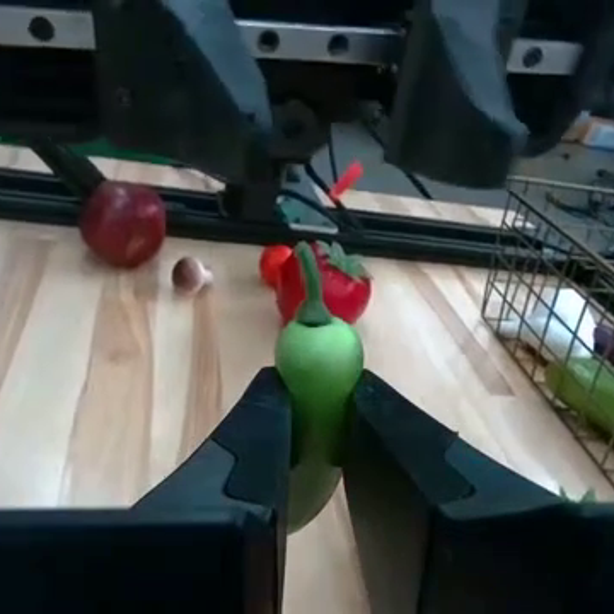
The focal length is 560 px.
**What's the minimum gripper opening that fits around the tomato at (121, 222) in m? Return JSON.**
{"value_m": 0.065}

